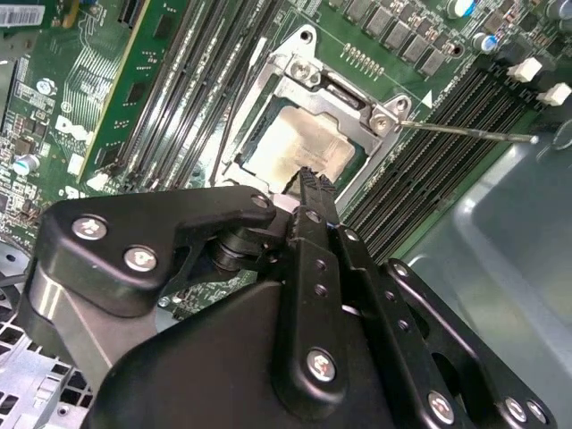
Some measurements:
Please give distance of the point at (294, 252) from the point at (263, 162). Give it in centimetres. Use a full sentence.
Taking depth into account, the point at (294, 252) and the point at (263, 162) are 9.2 centimeters apart.
Please give distance of the point at (222, 222) from the point at (182, 185). Give it in centimetres. Use a full sentence.
Taking depth into account, the point at (222, 222) and the point at (182, 185) are 10.3 centimeters apart.
Please give distance of the point at (270, 389) from the point at (80, 409). Give it in centimetres. Use a full sentence.
Taking depth into account, the point at (270, 389) and the point at (80, 409) are 16.7 centimeters apart.
Compute the depth of the point at (80, 409) in camera coordinates. Give it in centimetres. Use a full sentence.
The distance from the camera to the point at (80, 409) is 17.6 centimeters.
Where along the depth axis is the point at (382, 348), counting from the camera? Give it in centimetres. Use a full sentence.
The estimated depth of the point at (382, 348) from the camera is 7.8 centimeters.
